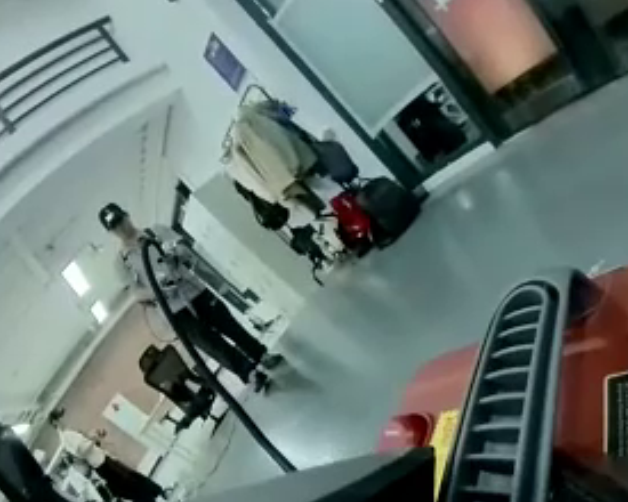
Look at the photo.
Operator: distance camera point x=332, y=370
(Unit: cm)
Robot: 162.7
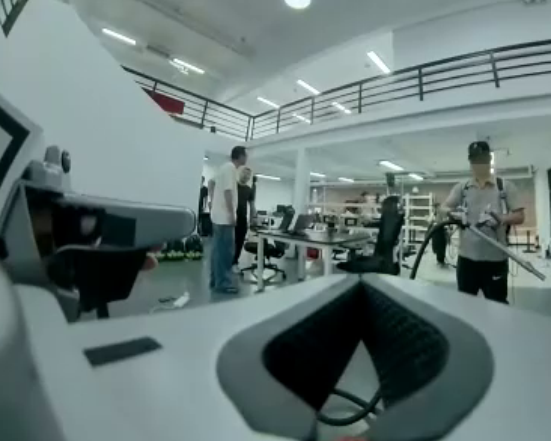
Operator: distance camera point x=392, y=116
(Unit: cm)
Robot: 318.2
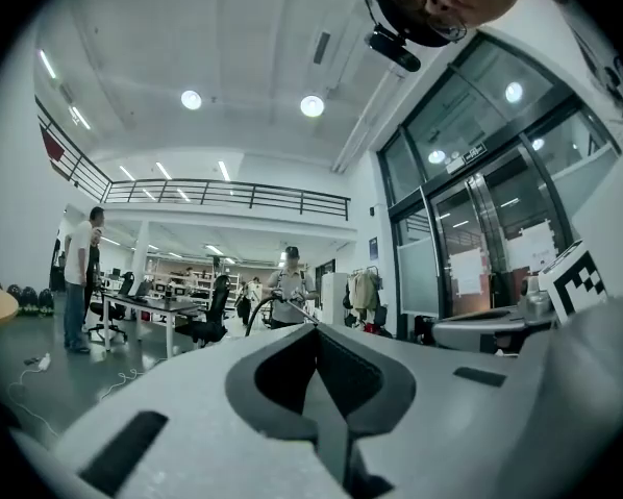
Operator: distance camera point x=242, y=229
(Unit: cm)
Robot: 361.7
